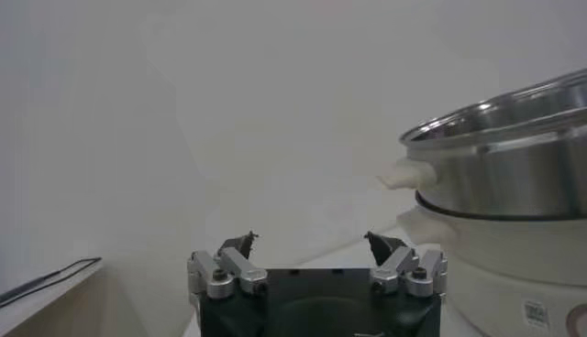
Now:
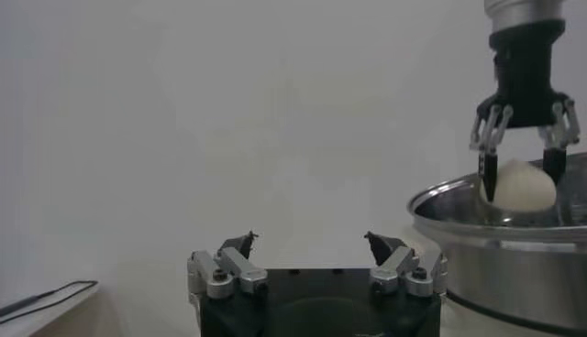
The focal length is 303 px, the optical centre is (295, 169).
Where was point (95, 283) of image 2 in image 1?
[99, 259]
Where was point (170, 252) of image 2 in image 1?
[169, 222]
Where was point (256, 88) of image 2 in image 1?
[239, 48]
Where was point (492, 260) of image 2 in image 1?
[484, 165]
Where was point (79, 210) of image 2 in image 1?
[73, 189]
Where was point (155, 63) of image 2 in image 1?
[132, 31]
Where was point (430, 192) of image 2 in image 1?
[422, 129]
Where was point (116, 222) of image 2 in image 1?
[112, 197]
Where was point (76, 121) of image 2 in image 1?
[57, 98]
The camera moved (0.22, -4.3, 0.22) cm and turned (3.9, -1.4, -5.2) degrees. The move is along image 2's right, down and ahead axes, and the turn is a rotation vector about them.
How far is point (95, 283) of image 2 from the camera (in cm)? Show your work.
In image 1: (99, 259)
Lens distortion: small
Without the rotation = (99, 259) rotated by (-3.9, 1.4, 5.2) degrees = (97, 262)
Shift in y = 262 - 283 = -21 px
Pixels from centre = 262 - 169 = 93 px
Depth = (focal length * move down - pixels from centre * move ahead) / shift = (303 * (-4.3) - 93 * 0.22) / (-21) = (-1302.9 - 20.46) / (-21) = -1323.36 / (-21) = 63.0 cm
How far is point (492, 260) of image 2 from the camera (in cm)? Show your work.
In image 1: (484, 165)
Lens distortion: small
Without the rotation = (484, 165) rotated by (-3.9, 1.4, 5.2) degrees = (494, 204)
Shift in y = 204 - 260 = -56 px
Pixels from centre = 204 - 169 = 35 px
Depth = (focal length * move down - pixels from centre * move ahead) / shift = (303 * (-4.3) - 35 * 0.22) / (-56) = (-1302.9 - 7.7) / (-56) = -1310.6 / (-56) = 23.4 cm
